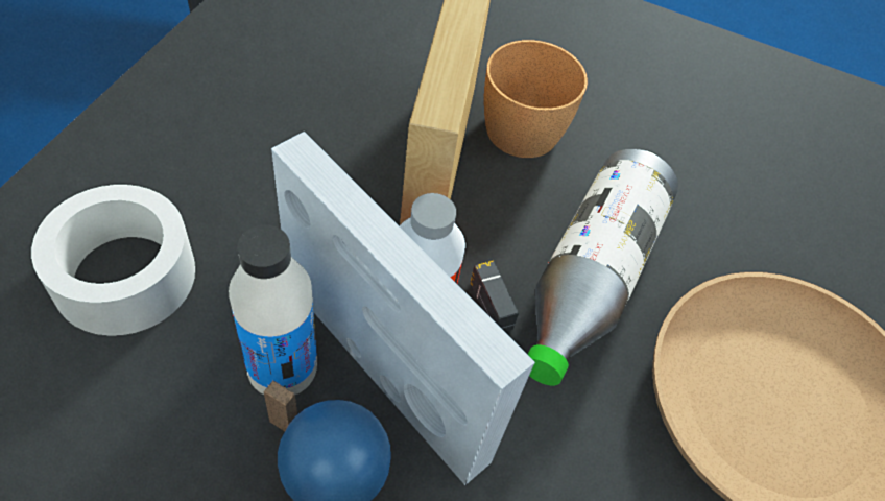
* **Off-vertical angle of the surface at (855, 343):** 62 degrees
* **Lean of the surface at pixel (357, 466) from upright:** 53 degrees
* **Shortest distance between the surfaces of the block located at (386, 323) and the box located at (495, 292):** 7.3 centimetres
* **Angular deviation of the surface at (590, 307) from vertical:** 56 degrees
